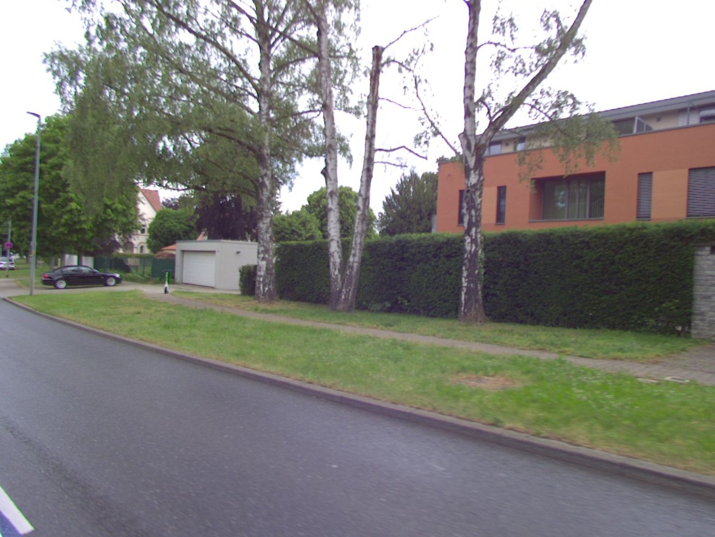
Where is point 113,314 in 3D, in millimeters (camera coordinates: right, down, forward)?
(-7297, 1327, 15348)

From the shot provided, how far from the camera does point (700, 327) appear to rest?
10.8 meters

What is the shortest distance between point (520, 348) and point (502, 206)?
69.5ft

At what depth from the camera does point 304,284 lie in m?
21.5

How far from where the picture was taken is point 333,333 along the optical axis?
33.9 ft

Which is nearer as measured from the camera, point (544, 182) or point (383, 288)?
point (383, 288)

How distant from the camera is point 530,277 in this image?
44.5 ft

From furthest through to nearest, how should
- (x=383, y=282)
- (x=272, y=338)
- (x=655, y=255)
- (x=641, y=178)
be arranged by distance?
(x=641, y=178) > (x=383, y=282) > (x=655, y=255) > (x=272, y=338)

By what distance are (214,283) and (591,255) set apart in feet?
85.3

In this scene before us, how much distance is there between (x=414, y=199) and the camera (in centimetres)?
6496

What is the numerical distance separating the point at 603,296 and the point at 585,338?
7.58ft

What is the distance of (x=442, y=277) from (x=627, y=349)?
7.46 m

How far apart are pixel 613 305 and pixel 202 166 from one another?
48.0 ft

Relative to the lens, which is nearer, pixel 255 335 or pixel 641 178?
pixel 255 335

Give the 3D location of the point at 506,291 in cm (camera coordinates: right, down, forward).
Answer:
(427, 64, 1414)

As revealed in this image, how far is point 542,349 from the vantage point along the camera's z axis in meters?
9.08

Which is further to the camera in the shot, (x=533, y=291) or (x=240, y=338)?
(x=533, y=291)

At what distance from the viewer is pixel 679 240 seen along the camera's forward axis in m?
11.0

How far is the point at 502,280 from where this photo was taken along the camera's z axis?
46.4 feet

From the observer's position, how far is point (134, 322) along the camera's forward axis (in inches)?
512

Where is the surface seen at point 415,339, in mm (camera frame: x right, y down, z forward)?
(1179, 1406, 10112)

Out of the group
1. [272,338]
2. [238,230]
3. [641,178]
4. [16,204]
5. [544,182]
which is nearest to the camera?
[272,338]

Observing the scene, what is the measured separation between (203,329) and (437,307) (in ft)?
24.8
